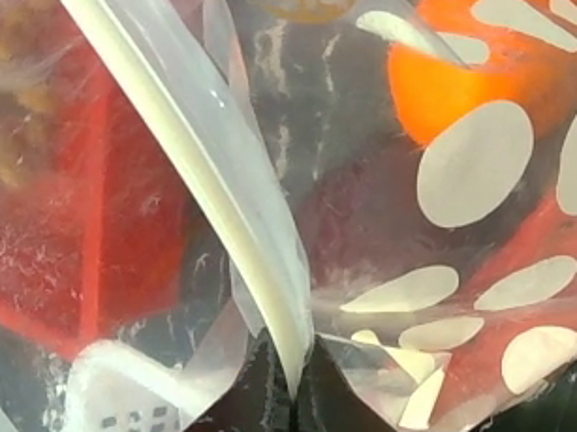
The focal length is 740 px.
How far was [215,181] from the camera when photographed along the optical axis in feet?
0.379

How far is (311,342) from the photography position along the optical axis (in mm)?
126

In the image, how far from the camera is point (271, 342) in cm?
13.6

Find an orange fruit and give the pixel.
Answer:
(493, 46)

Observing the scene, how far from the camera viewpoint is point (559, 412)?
305 mm
